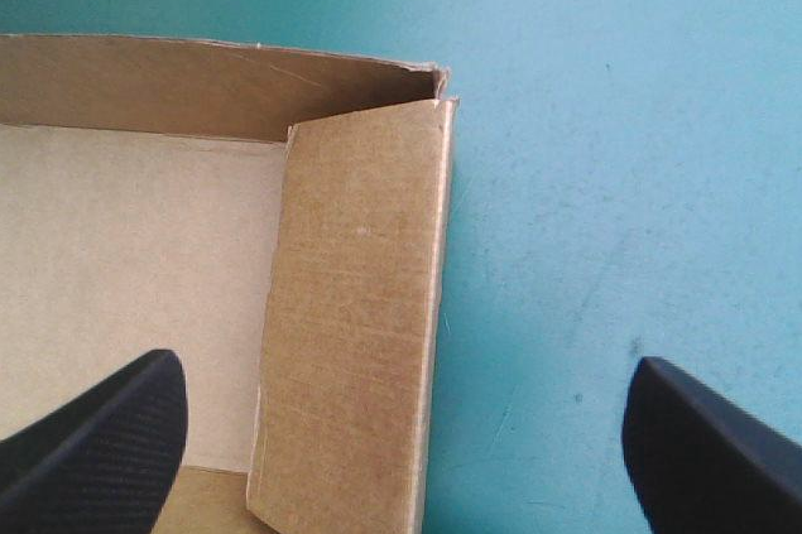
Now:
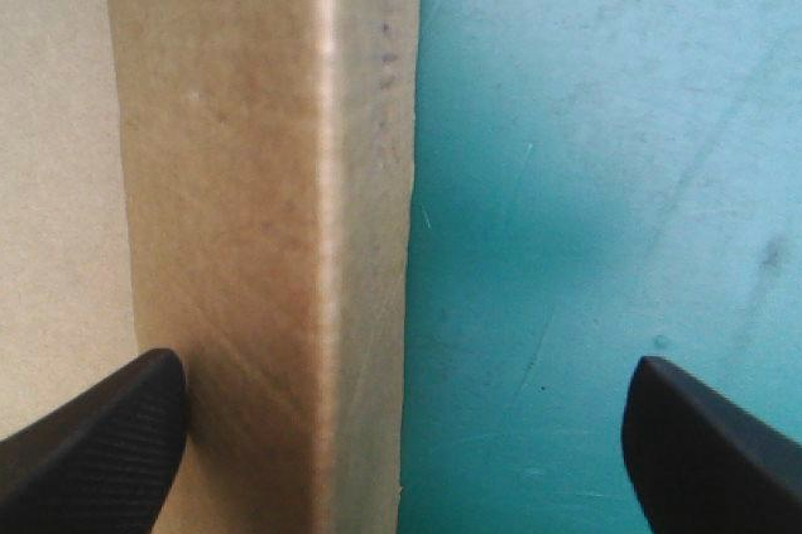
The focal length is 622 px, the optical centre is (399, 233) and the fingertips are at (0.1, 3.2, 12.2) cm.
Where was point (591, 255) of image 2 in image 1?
[536, 346]
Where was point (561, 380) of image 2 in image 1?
[522, 423]
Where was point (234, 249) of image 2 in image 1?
[381, 285]
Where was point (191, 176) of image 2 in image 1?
[351, 262]
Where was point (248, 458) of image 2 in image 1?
[379, 375]
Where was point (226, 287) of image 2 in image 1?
[372, 303]
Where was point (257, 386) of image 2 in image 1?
[388, 338]
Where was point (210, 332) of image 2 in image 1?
[354, 330]
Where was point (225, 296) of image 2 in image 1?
[370, 307]
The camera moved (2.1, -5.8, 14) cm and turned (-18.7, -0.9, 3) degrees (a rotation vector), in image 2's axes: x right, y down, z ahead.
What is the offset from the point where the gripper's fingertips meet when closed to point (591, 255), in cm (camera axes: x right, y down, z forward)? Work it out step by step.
Match in image 1: (536, 346)
Lens distortion: small
Without the rotation = (536, 346) rotated by (18.7, 0.9, -3) degrees = (546, 134)
Disparity in y = 134 − 255 = -121 px
Pixels from centre = 134 − 233 = -99 px
Depth = (focal length × move down − pixels from centre × move ahead) / disparity = (622 × (-5.8) − (-99) × 14) / (-121) = (-3607.6 − (-1386)) / (-121) = -2221.6 / (-121) = 18.4 cm
Right of the camera = (x − centre x) × depth / focal length = (591 − 399) × 18.4 / 622 = 5.7 cm
Down from the camera = (y − centre y) × depth / focal length = (255 − 233) × 18.4 / 622 = 0.7 cm
From the fingertips = (right, down, depth) − fingertips = (5.7, 0.7, 18.4) − (0.1, 3.2, 12.2) = (5.6, -2.5, 6.2) cm
Would closing now pinch that exact spot? no
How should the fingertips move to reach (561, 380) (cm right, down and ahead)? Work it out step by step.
Match in image 1: (522, 423)
Lens distortion: small
Without the rotation = (522, 423) rotated by (18.7, 0.9, -3) degrees = (531, 208)
Disparity in y = 208 − 380 = -172 px
Pixels from centre = 208 − 233 = -25 px
Depth = (focal length × move down − pixels from centre × move ahead) / disparity = (622 × (-5.8) − (-25) × 14) / (-172) = (-3607.6 − (-350)) / (-172) = -3257.6 / (-172) = 18.9 cm
Right of the camera = (x − centre x) × depth / focal length = (561 − 399) × 18.9 / 622 = 4.9 cm
Down from the camera = (y − centre y) × depth / focal length = (380 − 233) × 18.9 / 622 = 4.5 cm
From the fingertips = (right, down, depth) − fingertips = (4.9, 4.5, 18.9) − (0.1, 3.2, 12.2) = (4.8, 1.3, 6.7) cm
Would closing now pinch that exact spot? no
